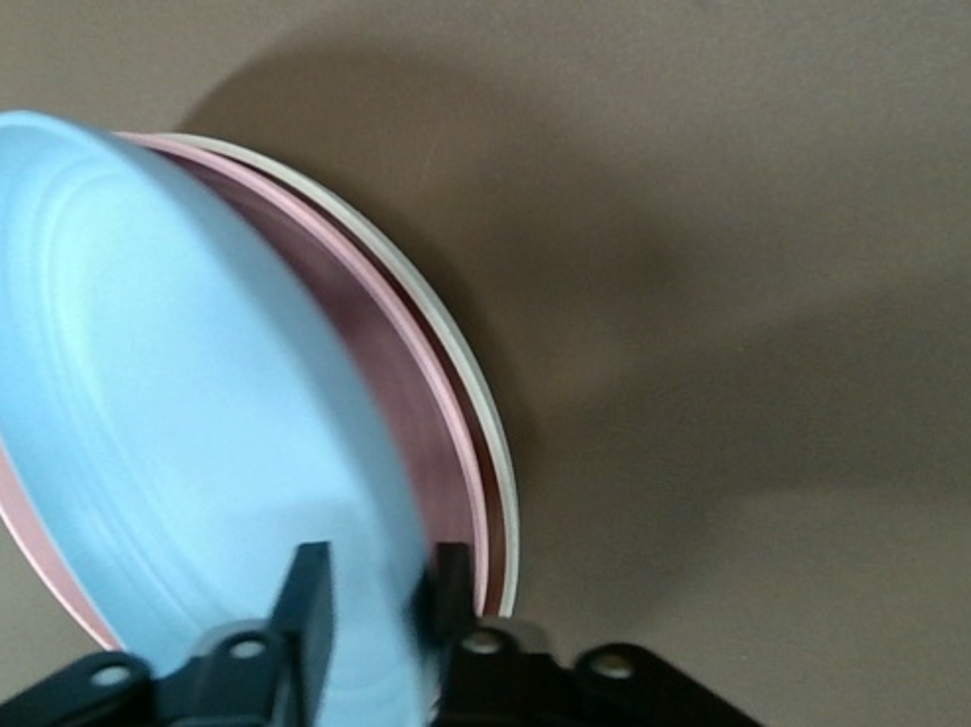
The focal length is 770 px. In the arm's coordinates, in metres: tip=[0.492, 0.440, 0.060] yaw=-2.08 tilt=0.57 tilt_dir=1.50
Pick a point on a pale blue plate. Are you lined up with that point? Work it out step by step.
Pale blue plate: at (172, 404)
Spot straight below the gripper: (445, 514)
Error right in the image ≈ -0.086 m
Error up in the image ≈ 0.012 m
Image right, in the arm's axes = (cos(yaw), sin(yaw)) = (cos(-2.08), sin(-2.08)) = (-0.487, -0.873)
Image up, in the arm's axes = (-sin(yaw), cos(yaw)) = (0.873, -0.487)
Move = error right × image right + error up × image up = -0.086 × (-0.487, -0.873) + 0.012 × (0.873, -0.487) = (0.052, 0.069) m
New position = tip + move = (0.492, 0.440) + (0.052, 0.069) = (0.544, 0.509) m
Length of the move = √(0.052² + 0.069²) = 0.086 m
Lined up (within 0.02 m)? 0.086 ≥ 0.02, so no
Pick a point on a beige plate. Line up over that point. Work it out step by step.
Beige plate: at (475, 404)
Spot straight below the gripper: (445, 514)
Error right in the image ≈ 0.004 m
Error up in the image ≈ 0.027 m
Image right, in the arm's axes = (cos(yaw), sin(yaw)) = (cos(-2.08), sin(-2.08)) = (-0.487, -0.873)
Image up, in the arm's axes = (-sin(yaw), cos(yaw)) = (0.873, -0.487)
Move = error right × image right + error up × image up = 0.004 × (-0.487, -0.873) + 0.027 × (0.873, -0.487) = (0.022, -0.017) m
New position = tip + move = (0.492, 0.440) + (0.022, -0.017) = (0.514, 0.423) m
Length of the move = √(0.022² + (-0.017)²) = 0.028 m
Lined up before the move (within 0.02 m)? 0.028 ≥ 0.02, so no
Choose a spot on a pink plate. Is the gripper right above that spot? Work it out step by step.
Pink plate: at (396, 375)
Spot straight below the gripper: (445, 514)
Error right in the image ≈ -0.016 m
Error up in the image ≈ 0.032 m
Image right, in the arm's axes = (cos(yaw), sin(yaw)) = (cos(-2.08), sin(-2.08)) = (-0.487, -0.873)
Image up, in the arm's axes = (-sin(yaw), cos(yaw)) = (0.873, -0.487)
Move = error right × image right + error up × image up = -0.016 × (-0.487, -0.873) + 0.032 × (0.873, -0.487) = (0.036, -0.002) m
New position = tip + move = (0.492, 0.440) + (0.036, -0.002) = (0.528, 0.438) m
Length of the move = √(0.036² + (-0.002)²) = 0.036 m
Lined up (within 0.02 m)? 0.036 ≥ 0.02, so no
